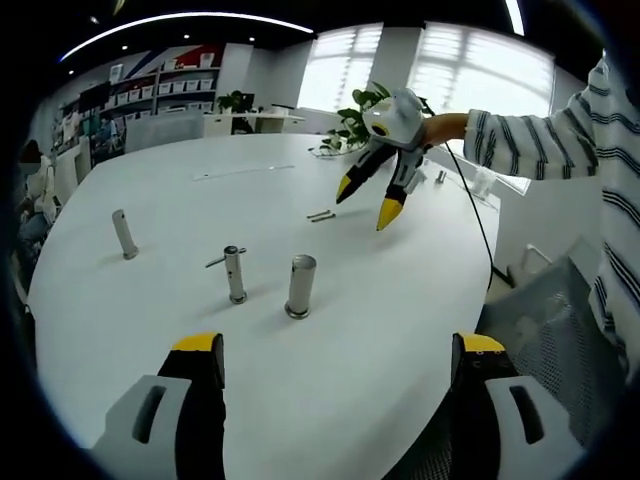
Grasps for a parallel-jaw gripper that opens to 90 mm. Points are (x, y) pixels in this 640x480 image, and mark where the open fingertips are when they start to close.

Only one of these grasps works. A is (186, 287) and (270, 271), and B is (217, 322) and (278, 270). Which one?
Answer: A

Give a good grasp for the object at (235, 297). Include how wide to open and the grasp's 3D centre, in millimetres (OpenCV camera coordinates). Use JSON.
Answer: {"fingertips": [[218, 267], [251, 285]], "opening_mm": 42, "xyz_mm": [-91, 29, 179]}

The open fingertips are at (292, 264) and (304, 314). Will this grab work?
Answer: Yes

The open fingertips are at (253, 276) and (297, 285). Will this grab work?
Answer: No

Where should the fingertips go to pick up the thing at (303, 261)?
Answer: [[278, 284], [323, 291]]

